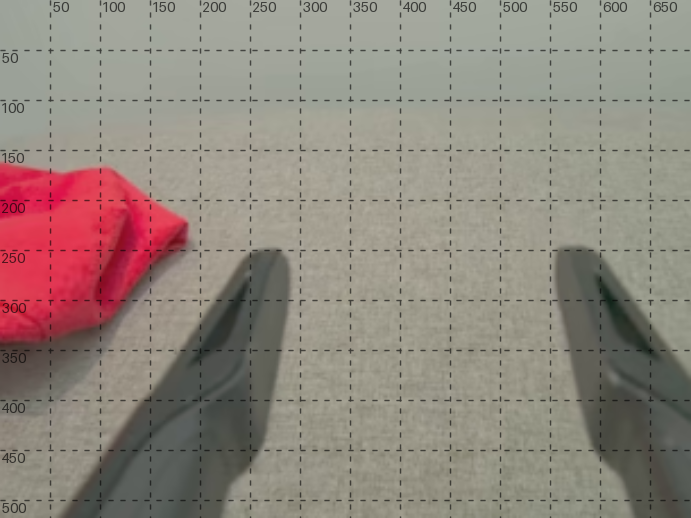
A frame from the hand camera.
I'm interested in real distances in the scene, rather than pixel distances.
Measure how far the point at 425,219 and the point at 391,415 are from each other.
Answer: 11.7 centimetres
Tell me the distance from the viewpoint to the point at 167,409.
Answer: 7.9 centimetres
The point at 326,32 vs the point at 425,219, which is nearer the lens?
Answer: the point at 425,219
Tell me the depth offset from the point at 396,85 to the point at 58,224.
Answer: -46.1 centimetres
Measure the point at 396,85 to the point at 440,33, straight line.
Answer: 7.6 centimetres
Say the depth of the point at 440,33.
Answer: 69.2 centimetres
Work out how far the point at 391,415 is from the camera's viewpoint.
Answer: 22.5 centimetres
